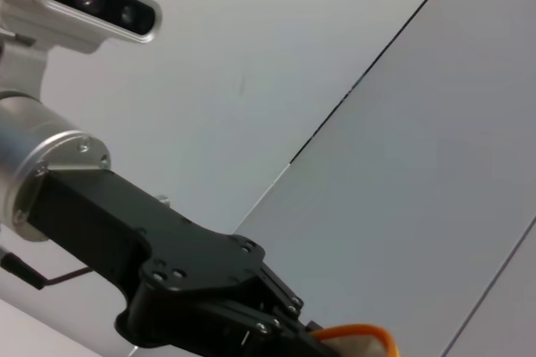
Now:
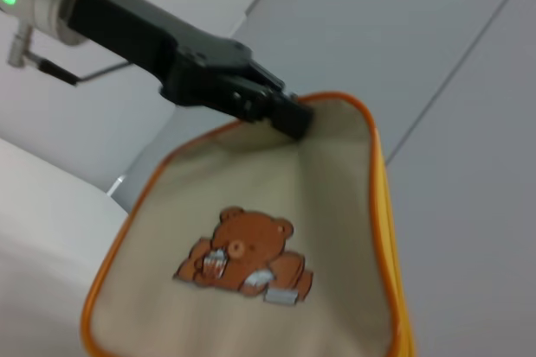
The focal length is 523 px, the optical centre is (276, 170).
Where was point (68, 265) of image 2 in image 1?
out of view
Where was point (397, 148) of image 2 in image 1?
[454, 344]
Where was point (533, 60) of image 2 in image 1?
out of view
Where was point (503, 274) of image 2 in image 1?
out of view
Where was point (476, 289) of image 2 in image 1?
out of view
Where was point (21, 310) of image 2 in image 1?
out of view
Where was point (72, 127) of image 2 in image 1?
[87, 290]
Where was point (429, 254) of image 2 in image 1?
out of view
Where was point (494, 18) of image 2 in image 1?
out of view
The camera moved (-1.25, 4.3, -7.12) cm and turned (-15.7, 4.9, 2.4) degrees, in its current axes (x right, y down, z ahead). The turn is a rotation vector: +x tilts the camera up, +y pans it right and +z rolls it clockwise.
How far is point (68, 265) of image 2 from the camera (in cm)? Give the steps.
Same point in image 1: out of view, so can't triangulate
Estimated depth ≈ 49.4 cm
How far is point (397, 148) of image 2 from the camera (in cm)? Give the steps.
Same point in image 1: (454, 344)
Lens distortion: small
Without the rotation = (454, 344) rotated by (15.7, -4.9, -2.4) degrees = (402, 186)
Shift in y = 186 - 148 = 38 px
Pixels from centre = 186 - 170 = 16 px
Depth = (focal length * move down - pixels from centre * move ahead) / shift = (523 * 4.3 - 16 * (-7.12)) / 38 = (2248.9 - (-113.92)) / 38 = 2362.82 / 38 = 62.2 cm
